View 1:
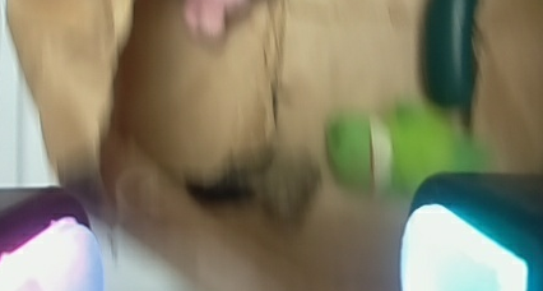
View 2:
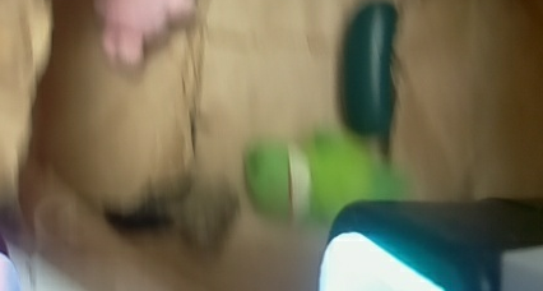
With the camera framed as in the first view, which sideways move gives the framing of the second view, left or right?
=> Right.
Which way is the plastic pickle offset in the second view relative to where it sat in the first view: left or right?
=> Left.
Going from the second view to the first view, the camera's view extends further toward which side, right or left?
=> Left.
